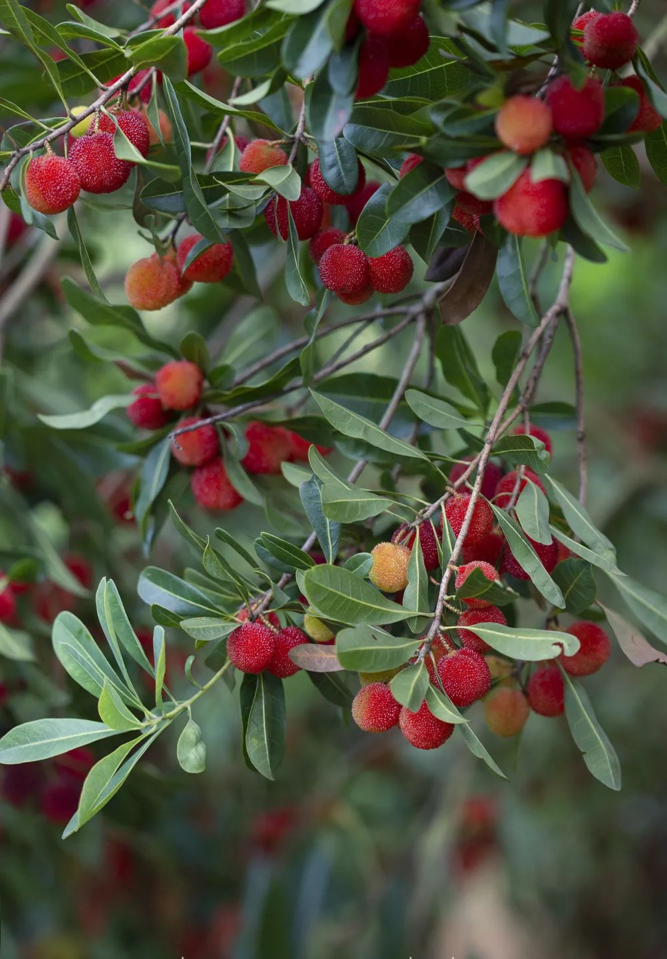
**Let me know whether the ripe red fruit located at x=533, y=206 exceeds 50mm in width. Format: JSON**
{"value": false}

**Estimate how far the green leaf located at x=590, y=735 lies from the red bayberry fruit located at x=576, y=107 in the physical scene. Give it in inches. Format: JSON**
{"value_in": 9.7}

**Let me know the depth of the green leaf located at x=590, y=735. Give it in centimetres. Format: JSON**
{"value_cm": 56.5}

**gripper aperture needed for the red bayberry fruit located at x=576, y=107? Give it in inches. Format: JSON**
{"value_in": 0.8}

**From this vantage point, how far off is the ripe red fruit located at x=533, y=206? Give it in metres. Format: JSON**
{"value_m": 0.465}

